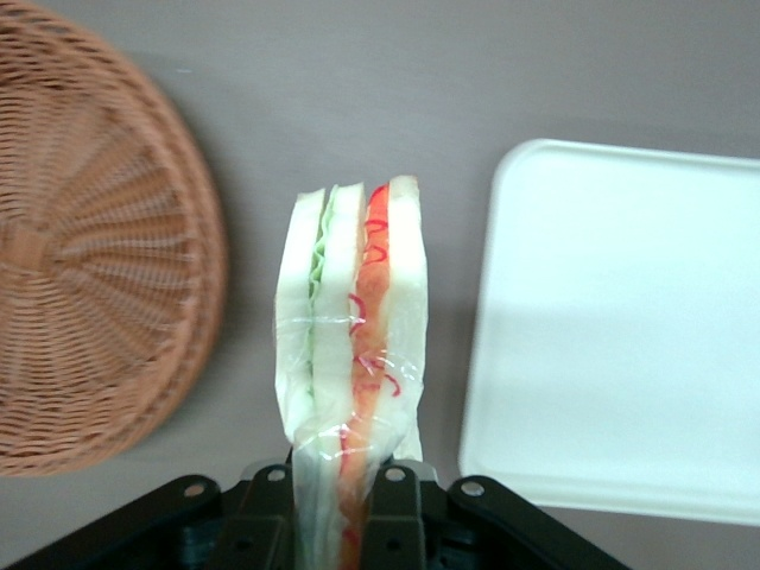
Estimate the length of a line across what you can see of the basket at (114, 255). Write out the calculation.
Real span ≈ 24.4 cm
Opposite edges: (113, 49), (113, 454)
Span in pixels = 454 - 49 = 405 px
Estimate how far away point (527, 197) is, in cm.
32.1
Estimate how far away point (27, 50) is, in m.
0.275
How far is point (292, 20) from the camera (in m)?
0.307
